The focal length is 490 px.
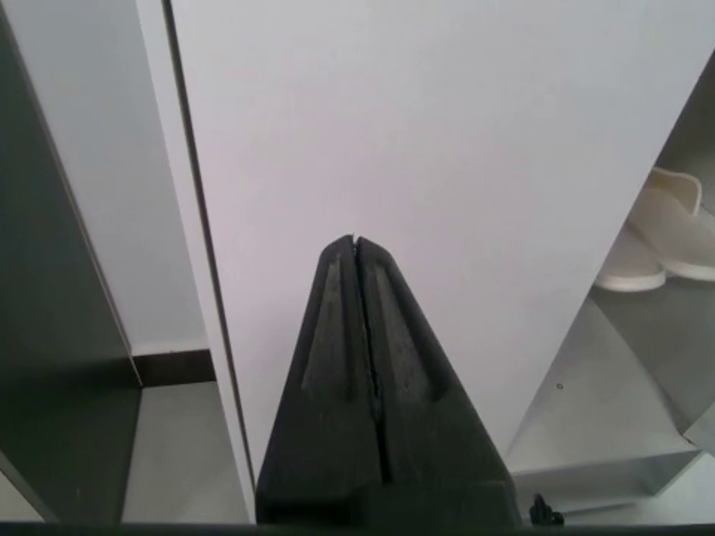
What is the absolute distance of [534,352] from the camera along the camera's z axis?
375mm

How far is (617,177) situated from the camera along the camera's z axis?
0.279m

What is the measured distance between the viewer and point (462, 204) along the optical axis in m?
0.265

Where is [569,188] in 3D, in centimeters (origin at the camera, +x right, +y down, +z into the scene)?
(11.4, -4.3, 27.6)

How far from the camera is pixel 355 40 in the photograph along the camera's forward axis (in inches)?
7.69

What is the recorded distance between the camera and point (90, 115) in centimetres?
46.6

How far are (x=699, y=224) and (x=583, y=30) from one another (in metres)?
0.350

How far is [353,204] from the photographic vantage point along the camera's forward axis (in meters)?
0.248

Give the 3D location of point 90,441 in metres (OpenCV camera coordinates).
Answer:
(-0.294, 0.191, 0.508)

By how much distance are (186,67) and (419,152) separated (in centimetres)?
11.1

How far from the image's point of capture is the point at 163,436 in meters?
0.667

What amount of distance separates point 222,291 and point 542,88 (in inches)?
7.32

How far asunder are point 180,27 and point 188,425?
62.4cm

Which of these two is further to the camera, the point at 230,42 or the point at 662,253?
the point at 662,253

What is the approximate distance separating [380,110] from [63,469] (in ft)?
1.472

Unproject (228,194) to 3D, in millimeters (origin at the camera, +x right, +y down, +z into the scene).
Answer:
(-61, -34, 224)

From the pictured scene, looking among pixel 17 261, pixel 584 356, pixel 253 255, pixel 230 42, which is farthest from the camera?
pixel 584 356

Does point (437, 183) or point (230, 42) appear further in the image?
point (437, 183)

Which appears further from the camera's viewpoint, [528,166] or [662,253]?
[662,253]

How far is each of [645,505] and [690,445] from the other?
13.9 cm

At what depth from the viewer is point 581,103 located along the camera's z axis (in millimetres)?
241

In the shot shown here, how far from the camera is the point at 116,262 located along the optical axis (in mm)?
582

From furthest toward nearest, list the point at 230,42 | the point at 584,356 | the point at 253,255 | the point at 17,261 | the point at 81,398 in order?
the point at 584,356, the point at 81,398, the point at 17,261, the point at 253,255, the point at 230,42
